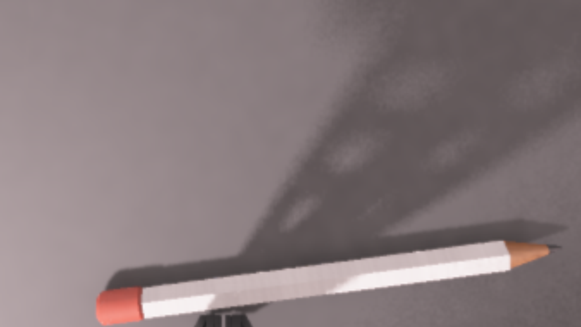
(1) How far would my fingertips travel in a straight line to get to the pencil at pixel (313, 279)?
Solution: 2.5cm
